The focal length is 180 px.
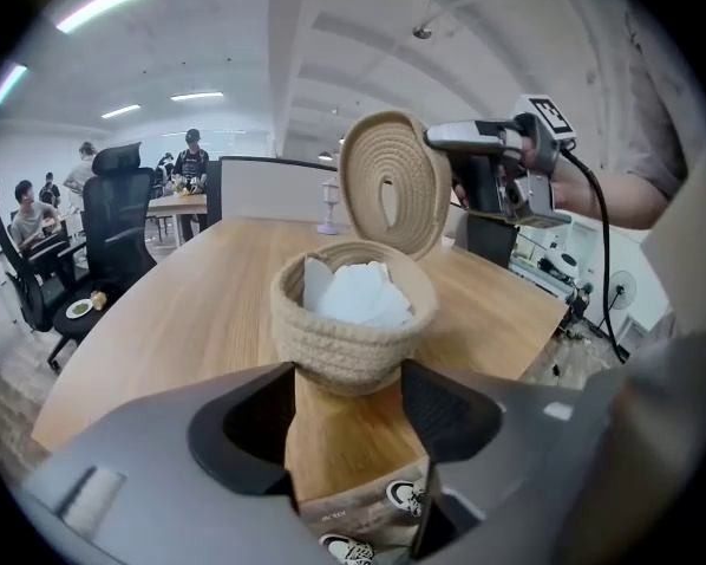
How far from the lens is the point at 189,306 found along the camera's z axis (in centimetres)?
16.9

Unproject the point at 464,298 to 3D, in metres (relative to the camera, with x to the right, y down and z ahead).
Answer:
(0.229, 0.034, 0.331)

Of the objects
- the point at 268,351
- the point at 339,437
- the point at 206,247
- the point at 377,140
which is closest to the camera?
the point at 339,437

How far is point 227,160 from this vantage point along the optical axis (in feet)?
1.70

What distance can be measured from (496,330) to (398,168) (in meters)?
0.29

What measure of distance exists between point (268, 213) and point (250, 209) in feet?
0.25

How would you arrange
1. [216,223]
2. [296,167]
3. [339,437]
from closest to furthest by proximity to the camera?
[339,437] → [216,223] → [296,167]

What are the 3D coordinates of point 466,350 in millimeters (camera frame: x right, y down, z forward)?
(143, 86, 196)

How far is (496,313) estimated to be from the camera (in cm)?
29.3

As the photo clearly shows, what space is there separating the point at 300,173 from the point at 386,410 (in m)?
0.80

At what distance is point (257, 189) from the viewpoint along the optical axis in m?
0.62

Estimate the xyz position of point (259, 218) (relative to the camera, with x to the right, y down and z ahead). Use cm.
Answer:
(-39.7, -27.2, 67.5)

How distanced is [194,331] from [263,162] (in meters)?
0.71

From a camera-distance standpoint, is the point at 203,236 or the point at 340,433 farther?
the point at 203,236

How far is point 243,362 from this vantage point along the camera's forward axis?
5.24 inches

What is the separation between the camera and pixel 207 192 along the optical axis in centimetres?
62.7

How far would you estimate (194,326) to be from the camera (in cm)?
14.8

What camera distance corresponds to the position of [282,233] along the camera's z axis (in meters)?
0.52

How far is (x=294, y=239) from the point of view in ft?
1.59

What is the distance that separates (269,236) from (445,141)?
465mm

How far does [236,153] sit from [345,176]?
219.67 inches

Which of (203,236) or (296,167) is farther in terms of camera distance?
(296,167)

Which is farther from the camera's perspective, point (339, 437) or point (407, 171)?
point (407, 171)
